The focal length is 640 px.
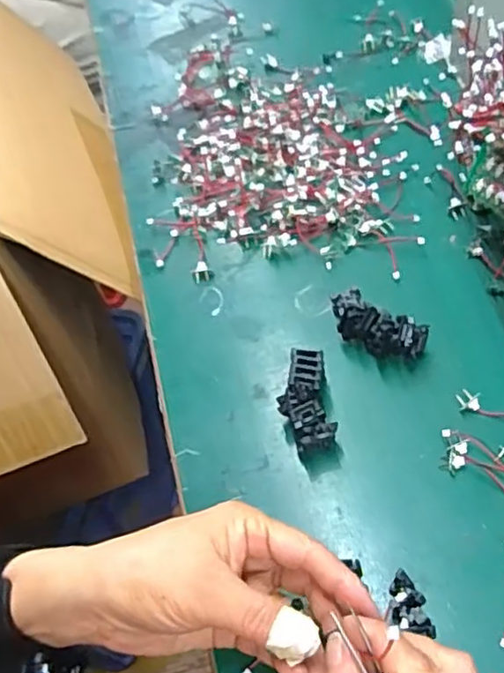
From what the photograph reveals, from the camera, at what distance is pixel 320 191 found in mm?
526

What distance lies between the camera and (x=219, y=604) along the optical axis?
0.256 metres

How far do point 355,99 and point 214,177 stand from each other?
15.0cm

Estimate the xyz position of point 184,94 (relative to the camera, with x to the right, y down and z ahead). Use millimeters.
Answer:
(-50, -201, 648)

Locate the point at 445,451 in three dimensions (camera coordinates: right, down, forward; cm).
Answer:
(12.1, 7.2, 37.7)

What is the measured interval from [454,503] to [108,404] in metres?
0.457

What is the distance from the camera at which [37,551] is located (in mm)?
304

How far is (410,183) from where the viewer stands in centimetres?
52.8

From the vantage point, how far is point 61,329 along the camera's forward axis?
2.143 feet

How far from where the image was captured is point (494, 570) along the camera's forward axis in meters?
0.326

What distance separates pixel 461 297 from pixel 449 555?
19.4cm

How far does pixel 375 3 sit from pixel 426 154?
0.220m

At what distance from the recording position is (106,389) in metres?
0.732

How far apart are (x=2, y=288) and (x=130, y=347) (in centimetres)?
49.8

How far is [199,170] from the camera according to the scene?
574mm

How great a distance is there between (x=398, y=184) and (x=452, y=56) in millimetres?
167

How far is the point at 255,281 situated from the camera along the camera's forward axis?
1.644ft

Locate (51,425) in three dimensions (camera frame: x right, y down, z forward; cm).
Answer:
(-16.2, 8.2, 56.5)
